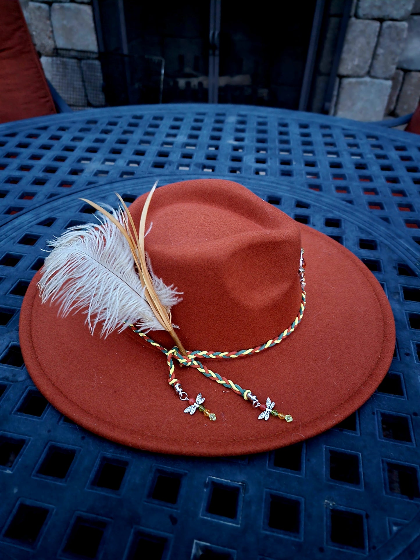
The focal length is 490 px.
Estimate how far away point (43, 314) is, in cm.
51.8
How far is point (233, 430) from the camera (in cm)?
42.4
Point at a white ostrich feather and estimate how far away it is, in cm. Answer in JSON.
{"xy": [102, 279], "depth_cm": 47.8}
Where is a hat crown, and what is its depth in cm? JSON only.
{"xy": [224, 263], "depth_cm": 43.3}
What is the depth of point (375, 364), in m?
0.477
